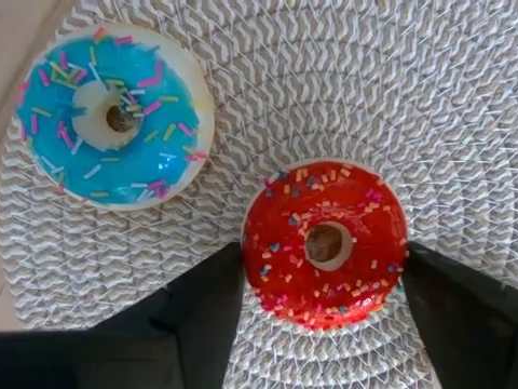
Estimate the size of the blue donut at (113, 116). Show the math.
True span: about 4.6 cm
Edge pixels: (76, 195), (157, 35)
Span in pixels = sqrt((157 - 76)^2 + (195 - 35)^2) = 179 px
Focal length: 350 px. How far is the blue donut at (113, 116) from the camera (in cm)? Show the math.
Distance = focal length * true span / span in pixels = 350 * 4.6 / 179 = 9.0 cm
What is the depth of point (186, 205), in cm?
10.7
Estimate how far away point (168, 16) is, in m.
0.100
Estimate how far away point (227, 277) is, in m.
0.085
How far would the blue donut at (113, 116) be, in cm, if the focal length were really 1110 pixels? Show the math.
Distance = focal length * true span / span in pixels = 1110 * 4.6 / 179 = 28.5 cm
